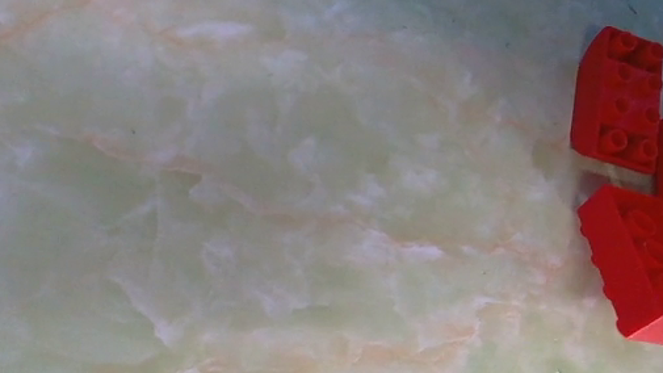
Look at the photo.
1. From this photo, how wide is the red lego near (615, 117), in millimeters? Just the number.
37
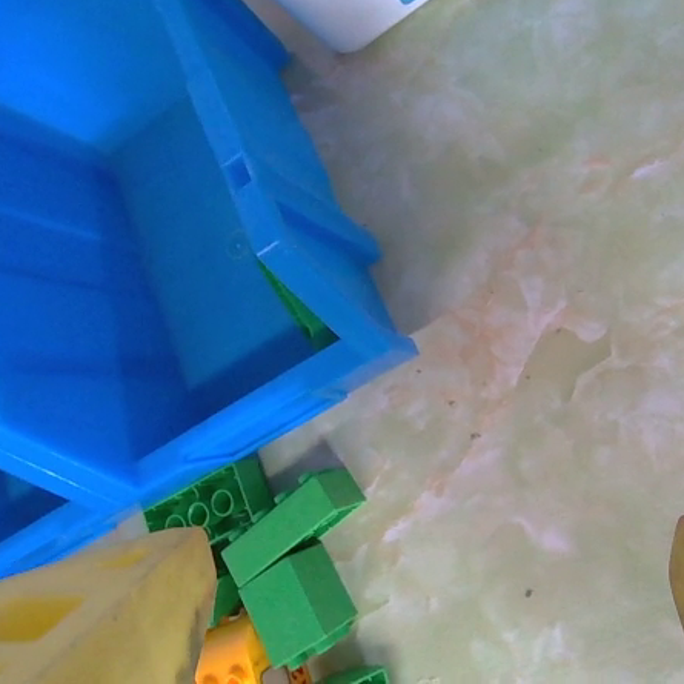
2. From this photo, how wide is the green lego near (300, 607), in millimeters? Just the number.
43
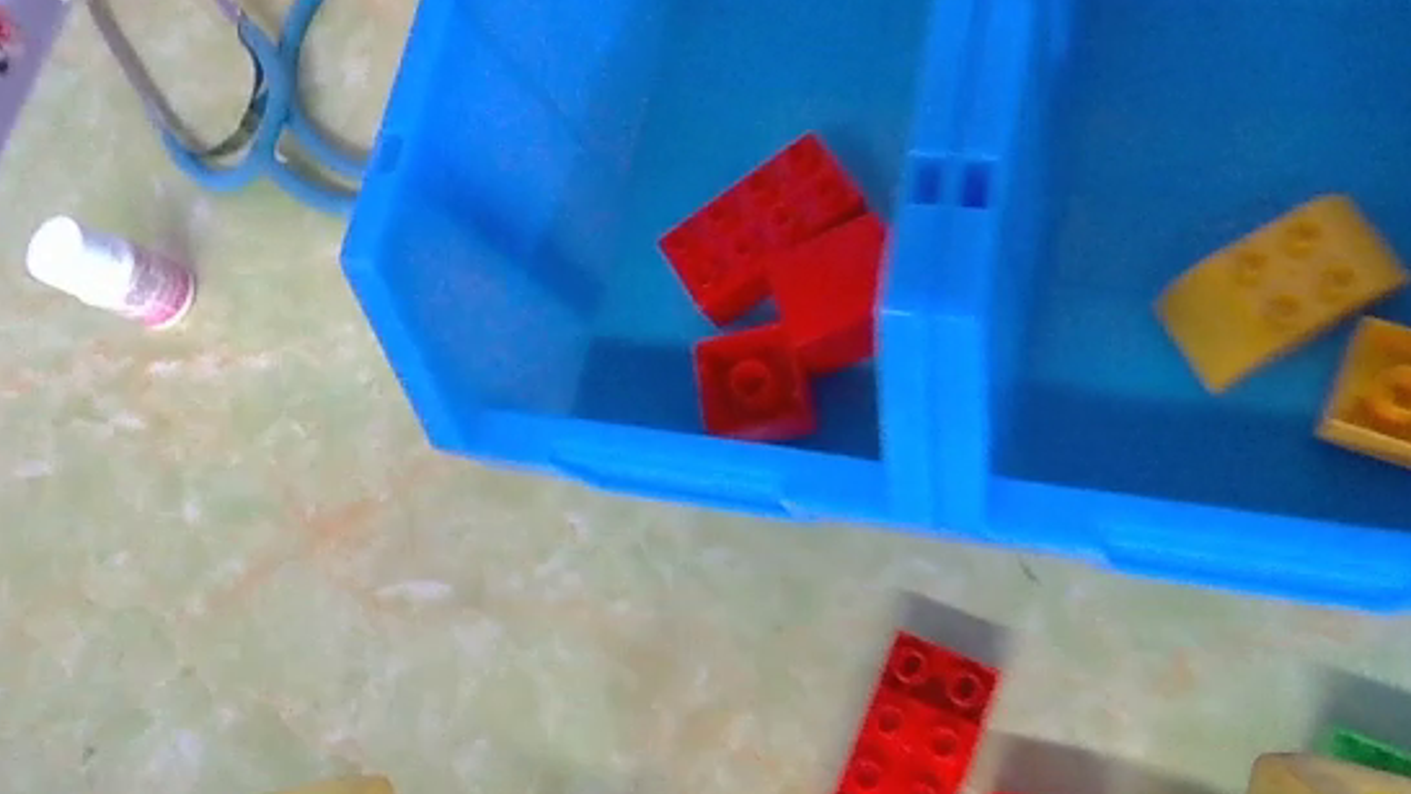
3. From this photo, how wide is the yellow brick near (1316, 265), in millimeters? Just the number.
34
